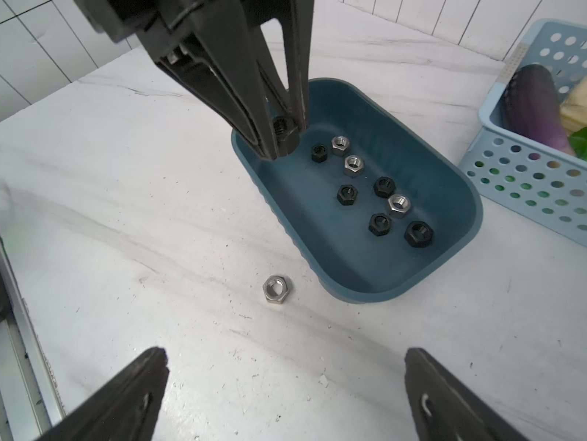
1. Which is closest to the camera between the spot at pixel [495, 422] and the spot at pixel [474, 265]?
spot at pixel [495, 422]
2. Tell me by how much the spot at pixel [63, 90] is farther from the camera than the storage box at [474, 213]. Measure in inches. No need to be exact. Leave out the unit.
10
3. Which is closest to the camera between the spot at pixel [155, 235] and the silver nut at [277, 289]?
silver nut at [277, 289]
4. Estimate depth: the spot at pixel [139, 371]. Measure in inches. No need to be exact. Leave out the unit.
3
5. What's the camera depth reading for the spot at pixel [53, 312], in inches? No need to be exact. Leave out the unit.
10
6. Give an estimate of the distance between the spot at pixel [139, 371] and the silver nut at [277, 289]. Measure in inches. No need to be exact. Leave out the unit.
7
